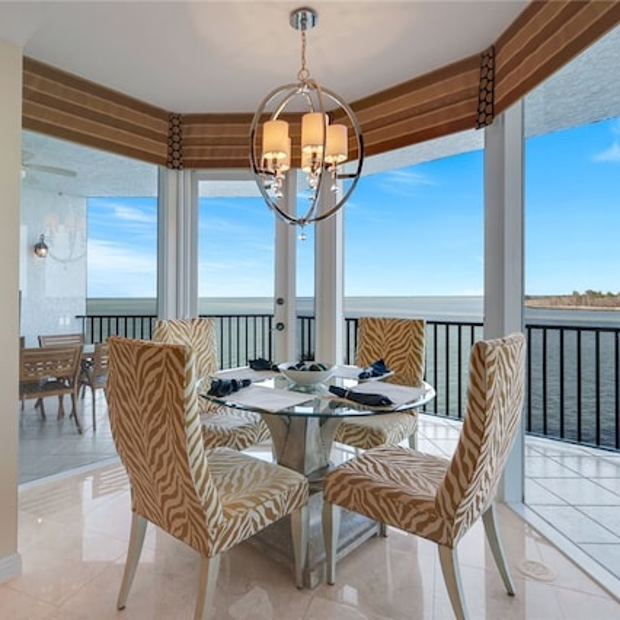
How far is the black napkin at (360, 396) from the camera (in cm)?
164.6
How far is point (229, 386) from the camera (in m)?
1.862
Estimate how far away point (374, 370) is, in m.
2.173
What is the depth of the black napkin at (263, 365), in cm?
244.2
